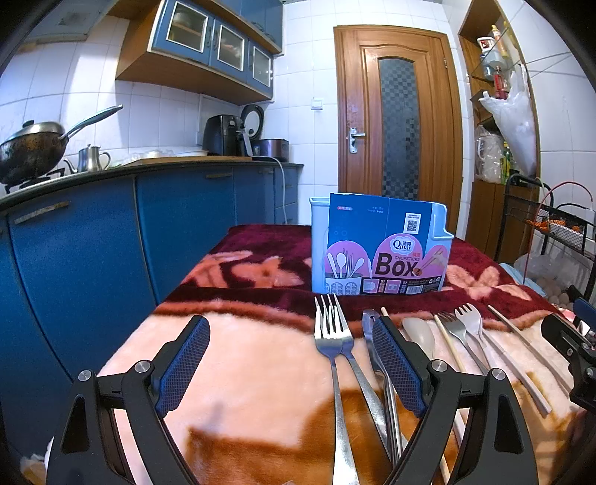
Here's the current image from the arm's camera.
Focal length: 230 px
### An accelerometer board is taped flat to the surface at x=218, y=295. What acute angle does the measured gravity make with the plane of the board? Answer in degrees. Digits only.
90

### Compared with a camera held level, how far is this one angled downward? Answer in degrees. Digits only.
18

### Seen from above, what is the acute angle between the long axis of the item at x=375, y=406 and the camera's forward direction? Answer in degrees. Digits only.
9

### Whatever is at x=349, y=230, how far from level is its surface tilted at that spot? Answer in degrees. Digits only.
87

